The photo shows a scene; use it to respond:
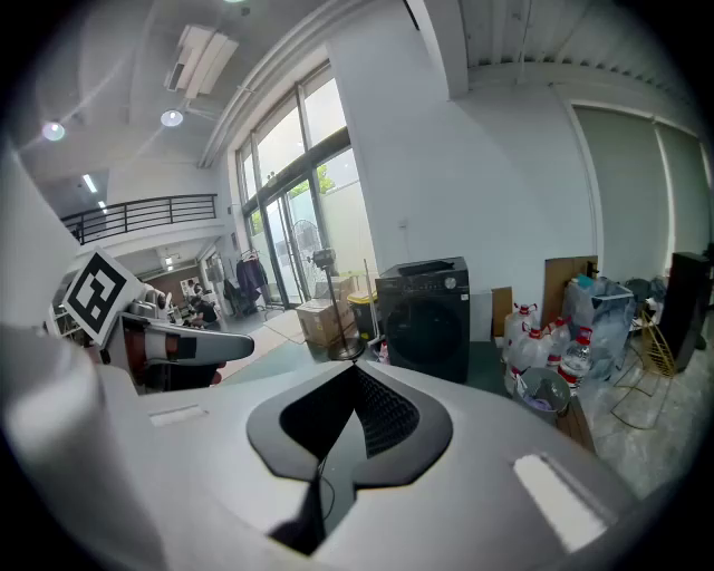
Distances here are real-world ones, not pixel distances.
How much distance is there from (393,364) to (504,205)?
1646 millimetres

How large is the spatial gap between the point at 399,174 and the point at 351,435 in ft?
7.116

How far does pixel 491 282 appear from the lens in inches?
52.53

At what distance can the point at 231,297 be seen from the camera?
11.264ft

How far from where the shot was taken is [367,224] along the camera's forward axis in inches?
82.69

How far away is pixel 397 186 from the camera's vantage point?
1534 mm

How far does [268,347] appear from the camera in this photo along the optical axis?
6.770 ft

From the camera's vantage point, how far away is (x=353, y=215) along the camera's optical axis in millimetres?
2180

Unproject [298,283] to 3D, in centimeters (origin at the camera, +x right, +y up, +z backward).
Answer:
(-114.0, -4.8, -311.0)

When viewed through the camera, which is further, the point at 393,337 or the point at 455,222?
the point at 455,222

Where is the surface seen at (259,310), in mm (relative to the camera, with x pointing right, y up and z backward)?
(-2459, -731, -3813)

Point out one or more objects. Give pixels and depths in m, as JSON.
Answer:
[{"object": "washing machine", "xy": [426, 317], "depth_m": 1.003}]

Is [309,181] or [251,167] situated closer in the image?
[309,181]

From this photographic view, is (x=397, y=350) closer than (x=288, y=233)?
Yes

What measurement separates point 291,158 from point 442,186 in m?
2.513

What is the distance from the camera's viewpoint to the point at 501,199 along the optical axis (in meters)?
1.097

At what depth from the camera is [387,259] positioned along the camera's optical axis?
1.816 meters

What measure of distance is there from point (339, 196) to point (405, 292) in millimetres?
1817
